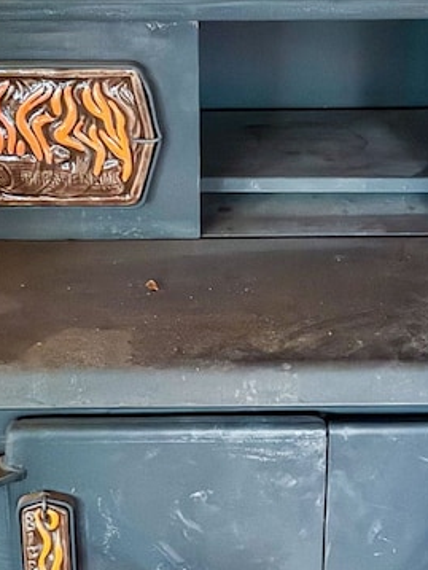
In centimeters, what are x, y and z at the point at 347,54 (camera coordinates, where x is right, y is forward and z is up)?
(19, 158, 32)

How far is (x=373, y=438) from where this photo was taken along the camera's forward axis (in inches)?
44.4

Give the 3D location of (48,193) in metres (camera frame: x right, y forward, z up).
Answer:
(-0.18, 1.30, 0.10)

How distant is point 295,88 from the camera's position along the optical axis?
63.9 inches

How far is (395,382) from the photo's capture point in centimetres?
108

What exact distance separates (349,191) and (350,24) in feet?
0.92

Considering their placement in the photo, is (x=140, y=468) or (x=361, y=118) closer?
(x=140, y=468)

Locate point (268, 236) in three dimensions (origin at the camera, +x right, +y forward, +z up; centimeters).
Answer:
(7, 135, 6)

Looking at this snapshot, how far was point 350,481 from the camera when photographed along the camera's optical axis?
1152 millimetres

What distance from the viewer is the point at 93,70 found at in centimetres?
123

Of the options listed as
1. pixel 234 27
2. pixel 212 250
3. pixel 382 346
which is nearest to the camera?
pixel 382 346

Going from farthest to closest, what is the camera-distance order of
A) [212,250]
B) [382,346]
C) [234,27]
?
[234,27] → [212,250] → [382,346]

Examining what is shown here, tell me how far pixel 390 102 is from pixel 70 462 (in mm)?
772

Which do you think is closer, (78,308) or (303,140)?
(78,308)

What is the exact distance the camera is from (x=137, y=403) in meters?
1.10

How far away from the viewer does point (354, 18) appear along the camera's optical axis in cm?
120

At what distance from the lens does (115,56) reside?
123 centimetres

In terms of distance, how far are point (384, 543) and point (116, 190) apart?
49 cm

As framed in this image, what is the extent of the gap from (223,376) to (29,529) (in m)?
0.26

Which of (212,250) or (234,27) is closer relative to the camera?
(212,250)

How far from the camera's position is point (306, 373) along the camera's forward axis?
108 cm

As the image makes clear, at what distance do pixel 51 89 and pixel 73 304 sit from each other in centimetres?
23

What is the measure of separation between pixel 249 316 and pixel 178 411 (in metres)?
0.12
